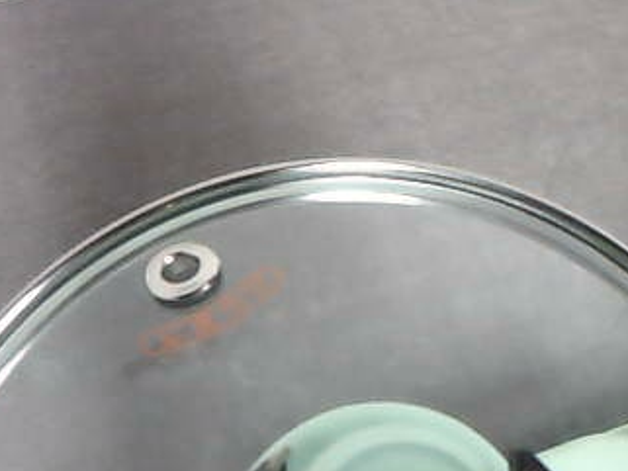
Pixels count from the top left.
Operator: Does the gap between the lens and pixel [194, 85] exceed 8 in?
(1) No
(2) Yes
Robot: 2
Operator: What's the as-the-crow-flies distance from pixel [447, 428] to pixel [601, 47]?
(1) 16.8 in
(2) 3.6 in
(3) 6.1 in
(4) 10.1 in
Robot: 1
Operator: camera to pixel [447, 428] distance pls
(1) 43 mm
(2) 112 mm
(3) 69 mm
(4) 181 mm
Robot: 2
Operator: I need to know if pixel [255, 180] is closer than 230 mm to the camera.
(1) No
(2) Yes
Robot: 2
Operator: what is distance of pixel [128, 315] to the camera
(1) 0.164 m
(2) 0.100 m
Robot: 1
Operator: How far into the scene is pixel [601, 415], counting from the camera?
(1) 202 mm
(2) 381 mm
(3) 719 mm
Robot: 2
